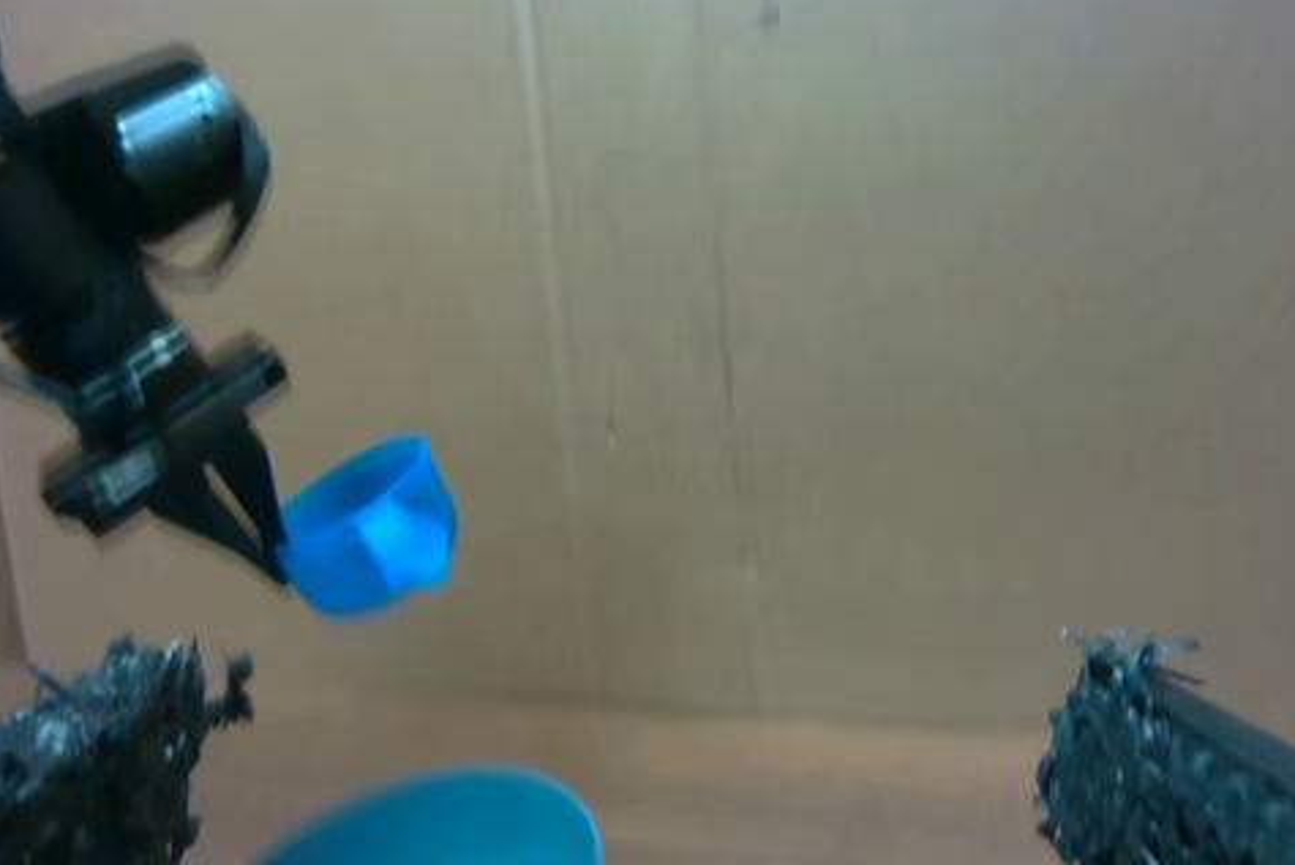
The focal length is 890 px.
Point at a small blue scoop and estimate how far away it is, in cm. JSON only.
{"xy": [366, 552], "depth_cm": 38.1}
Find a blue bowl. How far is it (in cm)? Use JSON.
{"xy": [475, 814], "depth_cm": 45.6}
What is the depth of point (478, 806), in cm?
45.7
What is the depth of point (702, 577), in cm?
68.1
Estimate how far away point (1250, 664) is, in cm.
56.1
